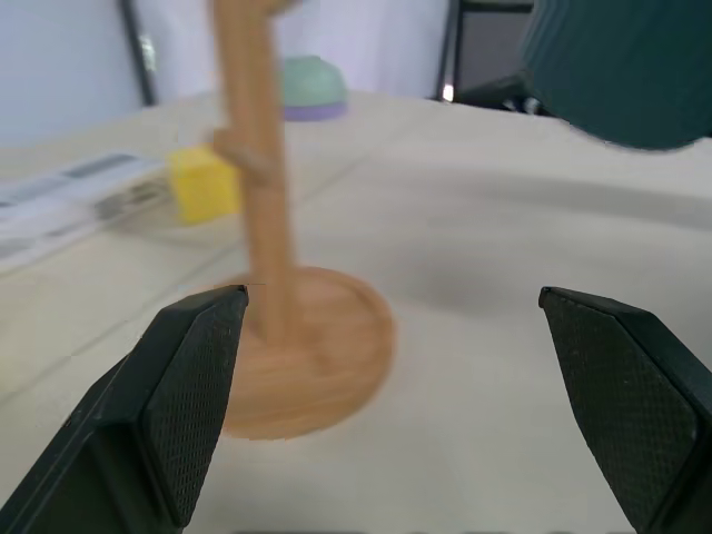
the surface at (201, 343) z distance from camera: 3.0 inches
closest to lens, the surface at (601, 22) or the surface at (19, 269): the surface at (601, 22)
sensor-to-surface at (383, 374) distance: 8.8 inches
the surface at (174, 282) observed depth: 11.8 inches
